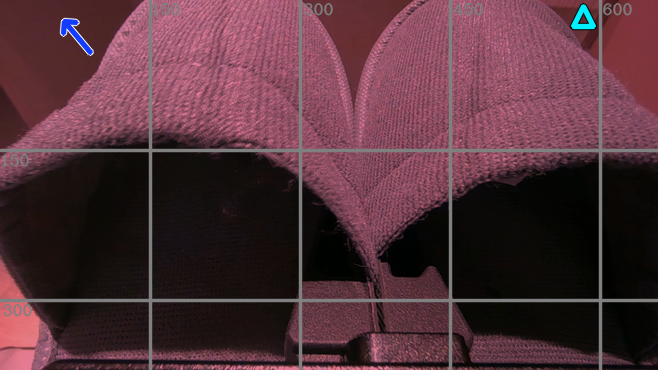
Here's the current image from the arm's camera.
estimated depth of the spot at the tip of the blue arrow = 836 millimeters
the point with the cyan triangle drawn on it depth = 616 millimeters
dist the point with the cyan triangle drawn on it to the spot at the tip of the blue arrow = 1173 millimeters
